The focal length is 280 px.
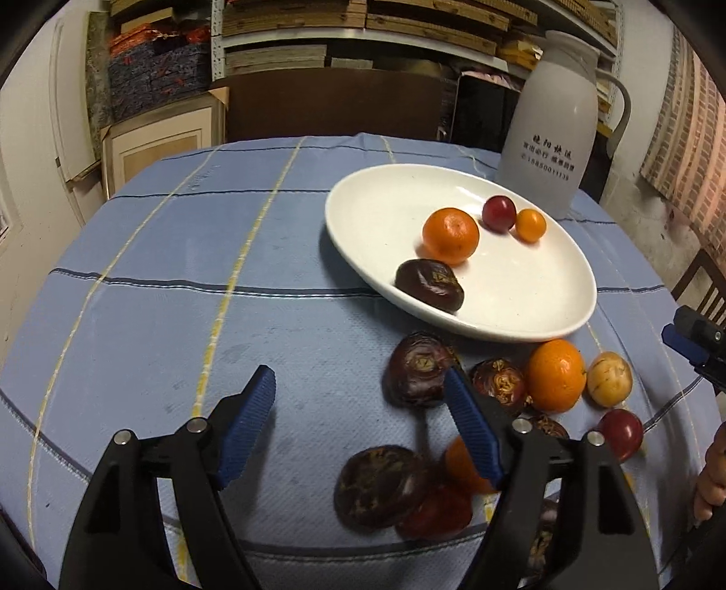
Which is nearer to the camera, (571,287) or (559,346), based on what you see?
(559,346)

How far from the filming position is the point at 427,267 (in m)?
0.175

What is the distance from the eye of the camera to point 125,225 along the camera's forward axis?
0.246 meters

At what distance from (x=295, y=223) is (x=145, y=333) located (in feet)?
0.549

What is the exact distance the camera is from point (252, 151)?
408 millimetres

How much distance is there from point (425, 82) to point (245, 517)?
1214mm

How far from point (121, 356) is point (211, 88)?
3.599ft

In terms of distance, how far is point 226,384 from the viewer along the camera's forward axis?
145 mm

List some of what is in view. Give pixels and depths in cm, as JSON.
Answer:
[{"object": "white thermos jug", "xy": [558, 132], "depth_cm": 25.2}, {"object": "red plum", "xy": [498, 213], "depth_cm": 25.0}, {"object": "small orange fruit", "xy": [531, 225], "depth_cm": 24.5}]

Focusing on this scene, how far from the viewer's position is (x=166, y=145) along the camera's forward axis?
78.2 cm

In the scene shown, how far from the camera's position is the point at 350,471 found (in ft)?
0.325

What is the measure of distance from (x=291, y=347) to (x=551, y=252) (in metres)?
0.275

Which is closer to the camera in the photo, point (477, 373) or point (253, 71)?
point (477, 373)

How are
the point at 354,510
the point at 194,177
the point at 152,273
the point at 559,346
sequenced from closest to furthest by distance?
1. the point at 354,510
2. the point at 559,346
3. the point at 152,273
4. the point at 194,177

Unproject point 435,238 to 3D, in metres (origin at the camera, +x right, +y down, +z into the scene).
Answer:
(0.060, -0.047, 0.209)

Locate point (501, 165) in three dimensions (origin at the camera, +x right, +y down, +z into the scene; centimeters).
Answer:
(22.4, -21.0, 36.3)

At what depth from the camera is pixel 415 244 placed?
0.238m

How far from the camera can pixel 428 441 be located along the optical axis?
0.132 m
